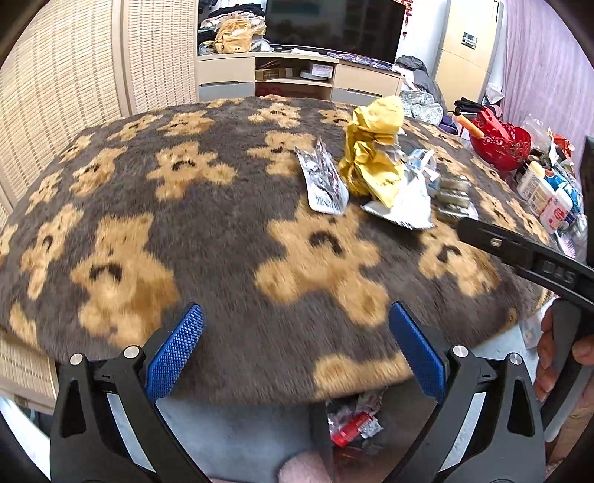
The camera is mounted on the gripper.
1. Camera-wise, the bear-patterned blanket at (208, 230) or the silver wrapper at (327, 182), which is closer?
the bear-patterned blanket
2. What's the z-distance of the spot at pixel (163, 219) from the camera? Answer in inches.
approx. 7.2 in
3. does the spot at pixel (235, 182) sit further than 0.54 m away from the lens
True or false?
false
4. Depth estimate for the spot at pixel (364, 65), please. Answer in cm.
approx. 111.4 cm
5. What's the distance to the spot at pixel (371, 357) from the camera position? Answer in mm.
approx. 127 mm
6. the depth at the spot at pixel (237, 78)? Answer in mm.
approx. 1144 mm
